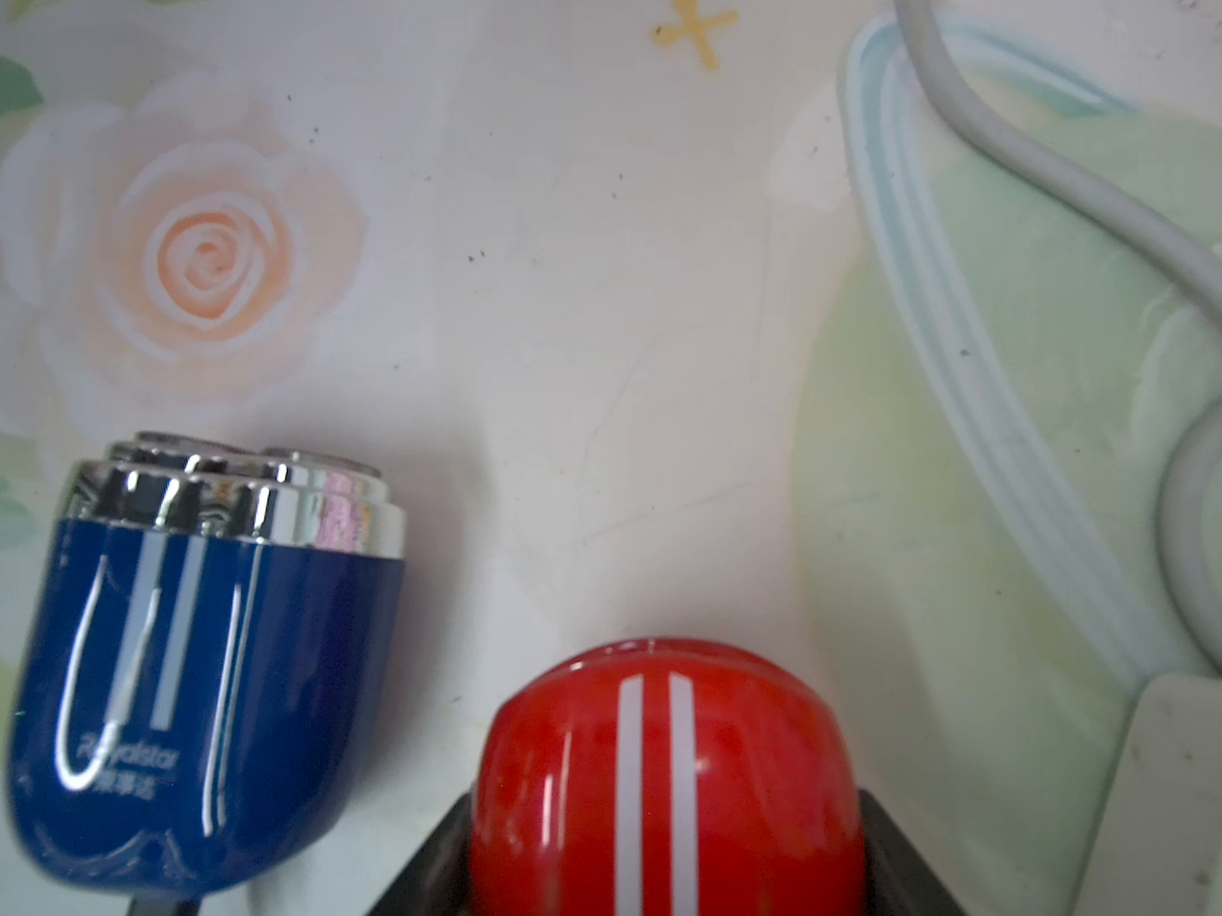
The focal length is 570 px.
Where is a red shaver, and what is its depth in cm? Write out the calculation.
Position in the image: (659, 778)
Endpoints: (474, 806), (857, 806)
Size in pixels = 857 - 474 = 383 px
Physical size ≈ 5.0 cm
Depth = focal length · physical size / size in pixels = 570 · 5.0 / 383 = 7.4 cm
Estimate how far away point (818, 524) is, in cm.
12.6
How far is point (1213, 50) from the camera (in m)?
0.149
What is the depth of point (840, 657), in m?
0.121
